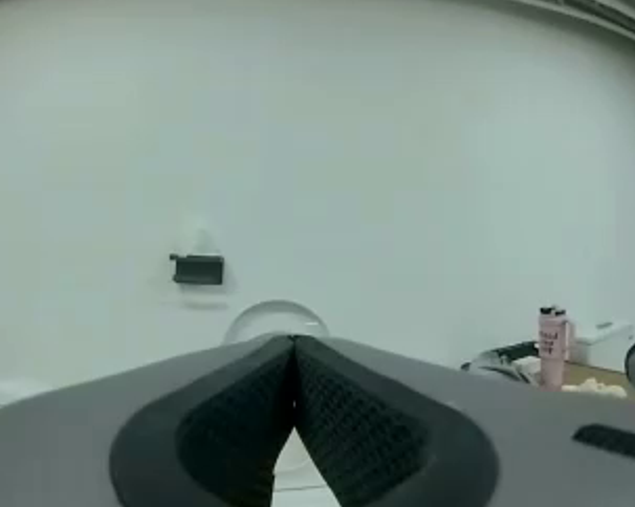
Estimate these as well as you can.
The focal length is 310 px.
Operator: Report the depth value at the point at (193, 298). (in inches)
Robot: 42.1 inches
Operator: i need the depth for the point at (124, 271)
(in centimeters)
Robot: 103.5 centimeters
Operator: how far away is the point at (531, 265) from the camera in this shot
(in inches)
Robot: 50.5 inches
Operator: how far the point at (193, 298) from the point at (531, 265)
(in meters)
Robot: 1.385 meters
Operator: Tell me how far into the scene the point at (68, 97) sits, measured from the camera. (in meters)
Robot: 1.016 meters
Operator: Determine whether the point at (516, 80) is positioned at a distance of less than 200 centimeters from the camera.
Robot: Yes
